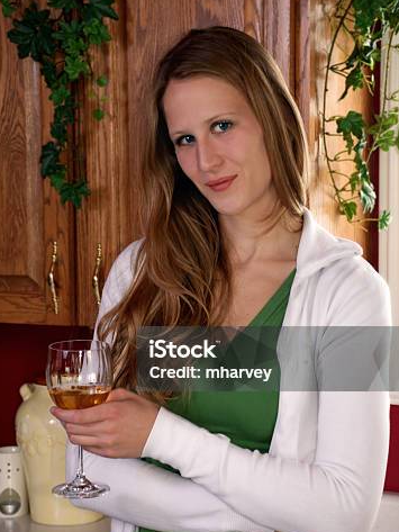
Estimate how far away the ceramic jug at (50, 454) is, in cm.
268.5
